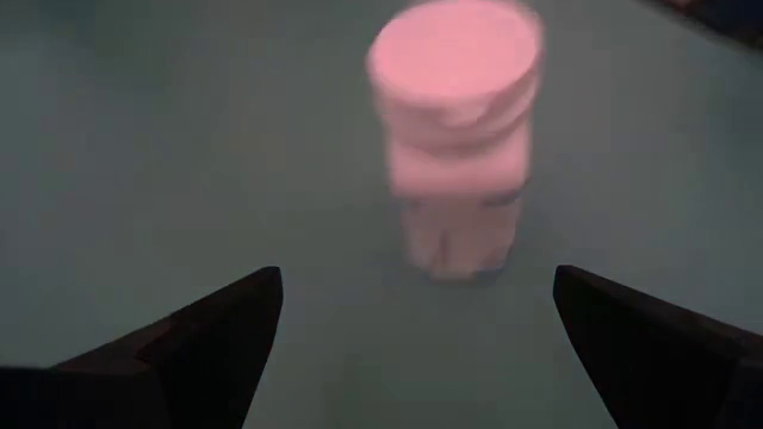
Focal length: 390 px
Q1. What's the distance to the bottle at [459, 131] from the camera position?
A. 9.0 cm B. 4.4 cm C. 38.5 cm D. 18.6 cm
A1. A

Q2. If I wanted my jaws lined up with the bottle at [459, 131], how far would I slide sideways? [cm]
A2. Right by 0.7 cm

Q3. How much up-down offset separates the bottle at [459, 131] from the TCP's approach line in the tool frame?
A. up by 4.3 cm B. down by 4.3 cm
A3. A

